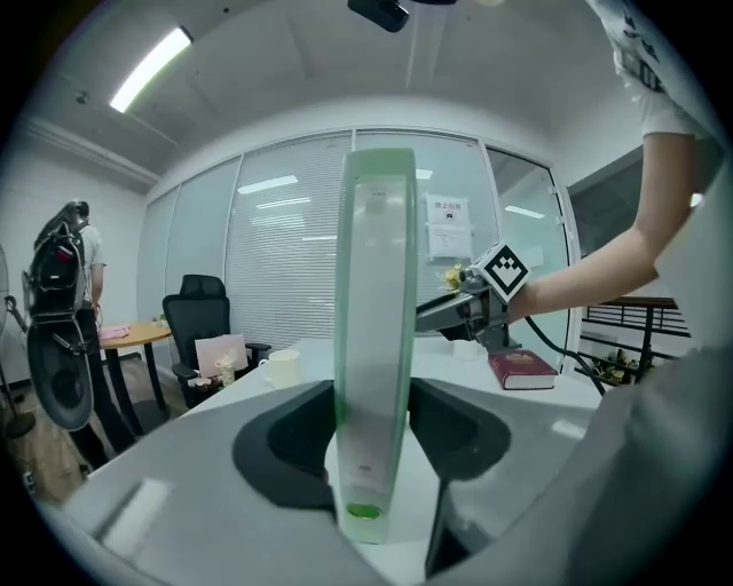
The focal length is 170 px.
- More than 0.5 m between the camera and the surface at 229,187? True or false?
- True
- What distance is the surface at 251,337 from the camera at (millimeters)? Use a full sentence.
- In this image, the depth of the surface at 251,337 is roughly 1183 mm.
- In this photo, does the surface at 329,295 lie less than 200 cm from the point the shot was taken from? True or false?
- True
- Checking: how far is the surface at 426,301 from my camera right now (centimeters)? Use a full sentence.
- The distance from the camera to the surface at 426,301 is 111.4 cm.
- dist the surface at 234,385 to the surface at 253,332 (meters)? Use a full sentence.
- A straight line from the surface at 234,385 to the surface at 253,332 would be 0.941 m long.
